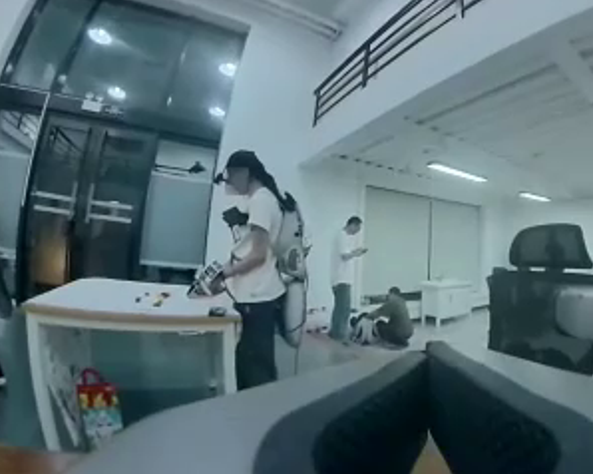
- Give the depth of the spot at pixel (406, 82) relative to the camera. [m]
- about 2.336 m
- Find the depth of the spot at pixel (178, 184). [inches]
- about 175.6 in
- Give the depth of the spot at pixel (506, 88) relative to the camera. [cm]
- about 202.4 cm
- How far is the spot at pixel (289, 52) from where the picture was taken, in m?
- about 4.577 m
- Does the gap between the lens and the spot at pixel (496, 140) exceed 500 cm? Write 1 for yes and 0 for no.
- 0
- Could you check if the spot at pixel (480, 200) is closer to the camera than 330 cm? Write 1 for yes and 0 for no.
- 0
